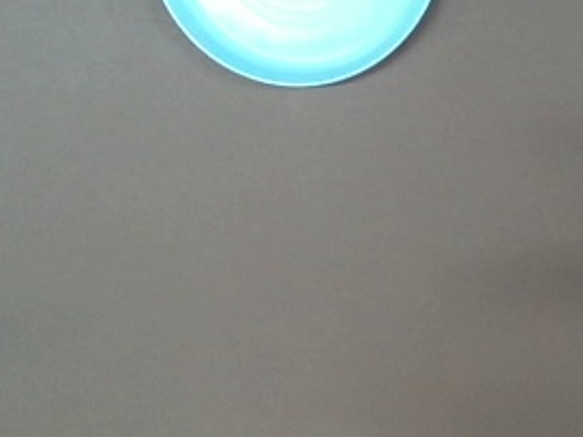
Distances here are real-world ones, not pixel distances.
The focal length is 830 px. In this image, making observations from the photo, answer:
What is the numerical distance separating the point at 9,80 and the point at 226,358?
23.7 cm

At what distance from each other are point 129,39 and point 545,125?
27.8cm

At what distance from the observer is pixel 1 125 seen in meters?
0.593

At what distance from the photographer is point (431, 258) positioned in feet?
1.839

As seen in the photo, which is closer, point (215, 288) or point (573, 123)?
point (573, 123)

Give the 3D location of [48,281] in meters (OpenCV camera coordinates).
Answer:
(-0.167, 0.045, 0.609)

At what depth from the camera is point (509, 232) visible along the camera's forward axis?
0.548 meters

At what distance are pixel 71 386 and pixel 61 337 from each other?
3.7 centimetres

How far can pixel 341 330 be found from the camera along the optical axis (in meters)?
0.581

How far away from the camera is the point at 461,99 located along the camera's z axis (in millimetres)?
538

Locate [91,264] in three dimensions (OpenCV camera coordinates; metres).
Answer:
(-0.136, 0.032, 0.602)

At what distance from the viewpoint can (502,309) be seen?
559mm

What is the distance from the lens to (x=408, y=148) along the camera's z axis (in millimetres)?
550

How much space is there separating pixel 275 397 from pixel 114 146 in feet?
0.675

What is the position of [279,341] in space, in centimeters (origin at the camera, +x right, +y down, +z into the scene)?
(-0.7, 8.7, 59.0)

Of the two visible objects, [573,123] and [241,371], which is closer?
[573,123]

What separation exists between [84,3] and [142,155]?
0.341 feet

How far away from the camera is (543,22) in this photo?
1.705ft

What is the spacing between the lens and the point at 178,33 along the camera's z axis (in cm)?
56.1

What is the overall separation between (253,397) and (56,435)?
5.89 inches
